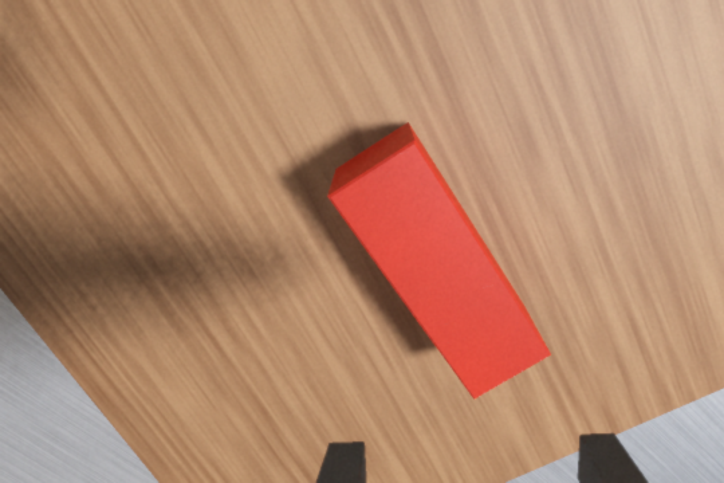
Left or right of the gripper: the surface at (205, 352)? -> left
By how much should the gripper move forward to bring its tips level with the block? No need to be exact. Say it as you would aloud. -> ninety-three millimetres
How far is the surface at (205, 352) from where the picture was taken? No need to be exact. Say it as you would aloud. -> two hundred fifty millimetres
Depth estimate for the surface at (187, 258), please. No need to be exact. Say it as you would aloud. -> two hundred thirty-six millimetres
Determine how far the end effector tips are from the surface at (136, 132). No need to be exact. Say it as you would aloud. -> one hundred eighty millimetres
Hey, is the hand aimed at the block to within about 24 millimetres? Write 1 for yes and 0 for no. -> 1
